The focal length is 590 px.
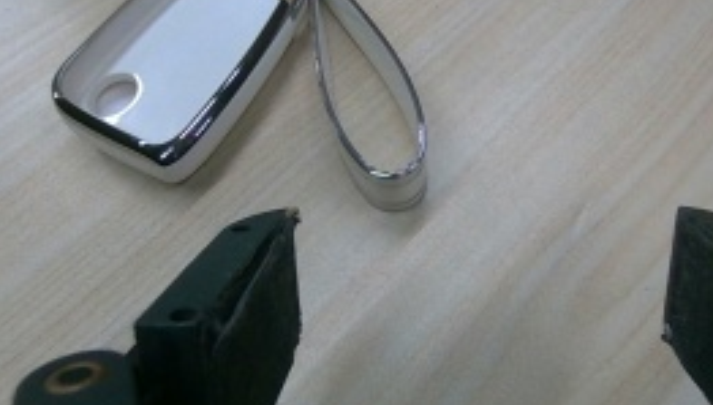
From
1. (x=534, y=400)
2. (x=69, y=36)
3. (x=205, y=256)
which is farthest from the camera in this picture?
(x=69, y=36)

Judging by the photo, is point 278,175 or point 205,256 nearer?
point 205,256

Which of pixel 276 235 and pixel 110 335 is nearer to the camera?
pixel 276 235

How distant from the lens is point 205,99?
0.472 ft

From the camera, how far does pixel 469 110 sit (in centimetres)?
14.9

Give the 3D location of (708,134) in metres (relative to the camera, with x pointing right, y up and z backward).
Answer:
(0.089, 0.017, -0.138)

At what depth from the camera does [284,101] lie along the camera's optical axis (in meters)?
0.157

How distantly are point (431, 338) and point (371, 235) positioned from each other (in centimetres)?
2.8

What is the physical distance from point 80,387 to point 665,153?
0.428 feet

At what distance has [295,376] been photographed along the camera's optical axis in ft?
0.410

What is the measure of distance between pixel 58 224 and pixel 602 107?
0.445ft

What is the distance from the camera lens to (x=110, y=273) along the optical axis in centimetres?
14.1

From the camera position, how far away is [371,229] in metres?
0.138

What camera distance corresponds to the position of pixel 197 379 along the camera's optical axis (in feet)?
0.222

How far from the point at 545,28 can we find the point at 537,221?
0.060 m

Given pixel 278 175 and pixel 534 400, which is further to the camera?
pixel 278 175

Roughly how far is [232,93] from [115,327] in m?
0.058

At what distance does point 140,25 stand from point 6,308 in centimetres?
7.2

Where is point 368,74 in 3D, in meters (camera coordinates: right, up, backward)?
(0.004, 0.034, -0.158)

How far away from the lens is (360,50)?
162 mm

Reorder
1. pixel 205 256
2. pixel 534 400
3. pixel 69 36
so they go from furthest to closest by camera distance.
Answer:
pixel 69 36
pixel 534 400
pixel 205 256

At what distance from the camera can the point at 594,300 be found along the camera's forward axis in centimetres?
12.4

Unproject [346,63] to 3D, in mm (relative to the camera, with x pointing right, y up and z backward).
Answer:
(-2, 37, -161)
